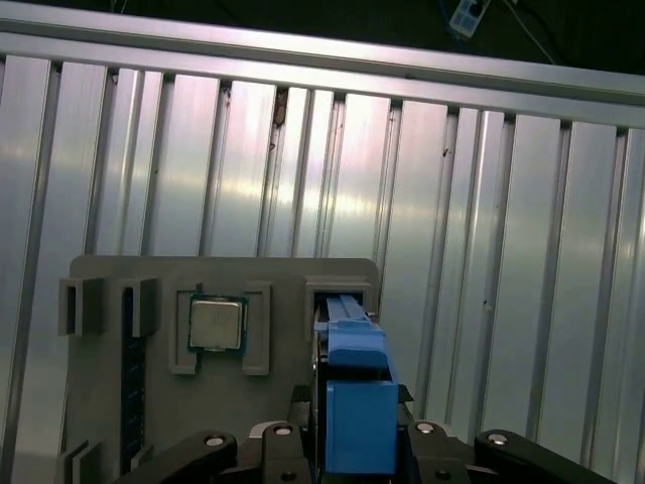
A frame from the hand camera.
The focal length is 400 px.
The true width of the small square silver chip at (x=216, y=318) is 3.3cm.
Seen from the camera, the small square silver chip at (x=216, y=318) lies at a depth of 25.3cm.
